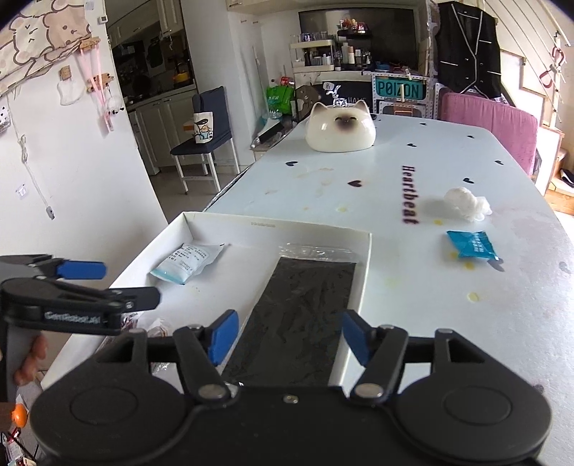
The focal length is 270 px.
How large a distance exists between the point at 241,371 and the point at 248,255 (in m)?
0.165

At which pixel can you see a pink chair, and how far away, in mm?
[491,122], 1195 mm

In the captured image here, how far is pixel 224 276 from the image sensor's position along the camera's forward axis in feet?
1.069

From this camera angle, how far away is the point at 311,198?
1.484ft

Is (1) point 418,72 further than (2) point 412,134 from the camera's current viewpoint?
Yes

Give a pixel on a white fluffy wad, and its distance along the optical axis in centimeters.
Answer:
(466, 203), 34.5 centimeters

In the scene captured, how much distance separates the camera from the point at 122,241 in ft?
3.783

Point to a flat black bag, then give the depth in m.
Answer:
[297, 312], 0.266 m

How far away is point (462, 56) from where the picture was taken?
1.078 metres

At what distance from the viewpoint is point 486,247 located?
29.2 cm

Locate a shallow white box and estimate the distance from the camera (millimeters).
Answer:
(272, 225), 327 millimeters

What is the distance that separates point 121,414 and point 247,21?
8.129 feet

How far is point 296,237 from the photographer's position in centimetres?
32.4

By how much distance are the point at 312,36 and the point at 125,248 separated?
190.2 centimetres

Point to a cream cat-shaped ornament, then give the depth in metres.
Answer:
(340, 127), 0.560 metres

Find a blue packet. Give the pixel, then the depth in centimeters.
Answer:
(471, 246), 29.5 centimeters

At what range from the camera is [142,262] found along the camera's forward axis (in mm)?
307

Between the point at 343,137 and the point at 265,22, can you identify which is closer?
the point at 343,137

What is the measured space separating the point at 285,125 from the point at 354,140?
5.720 ft

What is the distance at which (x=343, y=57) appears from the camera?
5.004ft

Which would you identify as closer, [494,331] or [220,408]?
[220,408]

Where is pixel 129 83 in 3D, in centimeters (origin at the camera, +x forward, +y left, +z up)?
(224.5, 190.2, 192.9)

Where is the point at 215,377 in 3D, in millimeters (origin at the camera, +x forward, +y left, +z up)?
(65, 21, -35)
